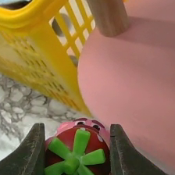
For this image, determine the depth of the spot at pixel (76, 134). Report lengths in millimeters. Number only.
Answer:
129
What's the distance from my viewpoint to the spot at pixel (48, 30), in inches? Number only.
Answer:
11.9
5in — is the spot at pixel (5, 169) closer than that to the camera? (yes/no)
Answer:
yes
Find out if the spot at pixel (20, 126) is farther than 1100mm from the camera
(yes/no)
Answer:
no
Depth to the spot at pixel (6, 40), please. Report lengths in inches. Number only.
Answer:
14.3
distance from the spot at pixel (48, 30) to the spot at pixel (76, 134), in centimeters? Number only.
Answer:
19.3
